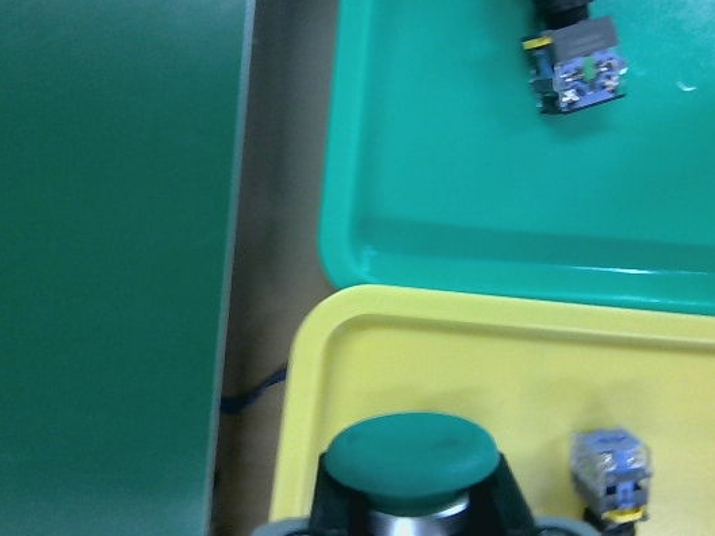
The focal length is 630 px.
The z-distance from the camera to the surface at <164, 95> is 228 millimetres.
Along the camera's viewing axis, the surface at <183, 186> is 236 millimetres out.
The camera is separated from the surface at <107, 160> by 228 millimetres.
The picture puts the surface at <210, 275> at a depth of 245 millimetres.
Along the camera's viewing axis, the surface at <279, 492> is 333 millimetres out.
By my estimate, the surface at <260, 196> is 306 millimetres from the camera.
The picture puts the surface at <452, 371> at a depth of 334 millimetres.
